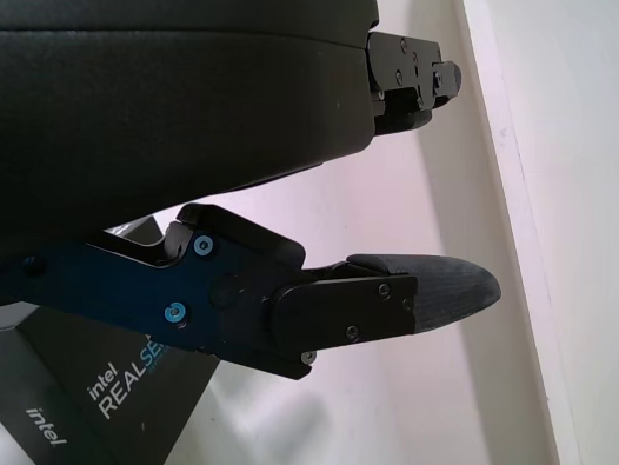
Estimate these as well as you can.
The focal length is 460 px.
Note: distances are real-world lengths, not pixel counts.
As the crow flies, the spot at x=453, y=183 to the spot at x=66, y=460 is 0.453 metres.
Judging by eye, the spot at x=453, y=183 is 0.517 metres from the camera.
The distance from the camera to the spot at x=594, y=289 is 0.470 metres.
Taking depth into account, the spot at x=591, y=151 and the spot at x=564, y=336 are 0.197 metres apart.
